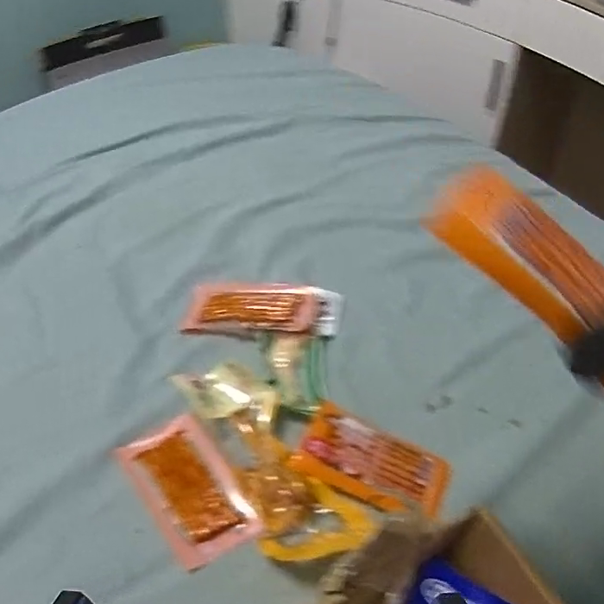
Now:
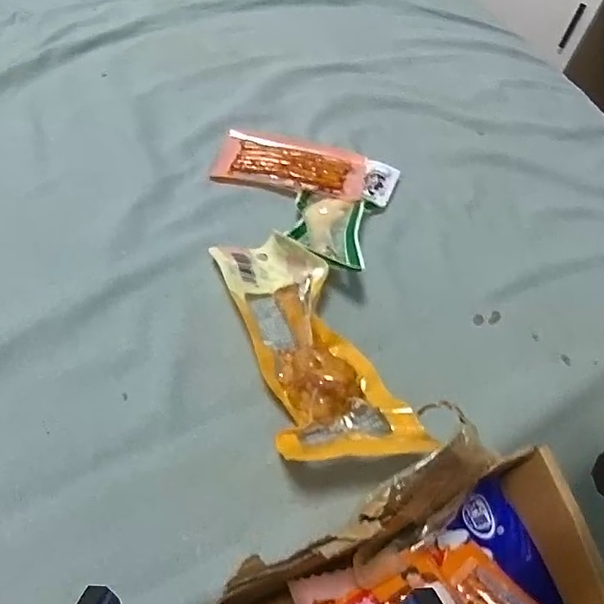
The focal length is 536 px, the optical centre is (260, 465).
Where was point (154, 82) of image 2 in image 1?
[123, 248]
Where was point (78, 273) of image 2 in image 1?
[86, 432]
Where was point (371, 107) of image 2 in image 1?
[312, 234]
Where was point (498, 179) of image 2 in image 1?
[434, 273]
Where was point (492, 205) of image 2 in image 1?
[431, 300]
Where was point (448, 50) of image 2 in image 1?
[376, 155]
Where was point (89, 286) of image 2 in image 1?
[96, 442]
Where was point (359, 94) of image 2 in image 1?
[300, 223]
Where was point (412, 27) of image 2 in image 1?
[341, 140]
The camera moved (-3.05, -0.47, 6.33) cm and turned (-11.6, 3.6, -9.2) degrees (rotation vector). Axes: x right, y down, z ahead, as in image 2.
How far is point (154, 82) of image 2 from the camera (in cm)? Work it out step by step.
In image 1: (123, 248)
Lens distortion: too large to triangulate
Depth by eye ~ 36.0 cm
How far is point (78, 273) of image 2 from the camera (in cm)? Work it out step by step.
In image 1: (86, 432)
Lens distortion: too large to triangulate
Depth by eye ~ 30.3 cm
